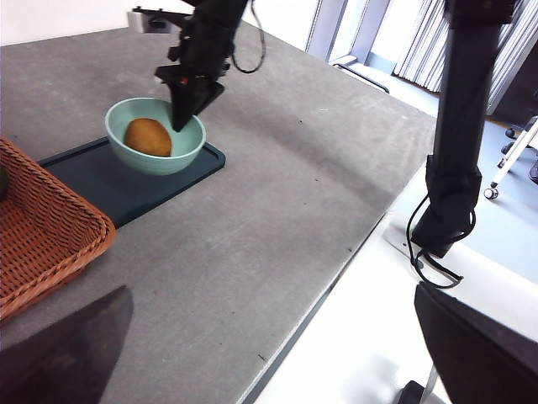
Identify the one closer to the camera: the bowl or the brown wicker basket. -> The brown wicker basket
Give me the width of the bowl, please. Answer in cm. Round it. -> 13 cm
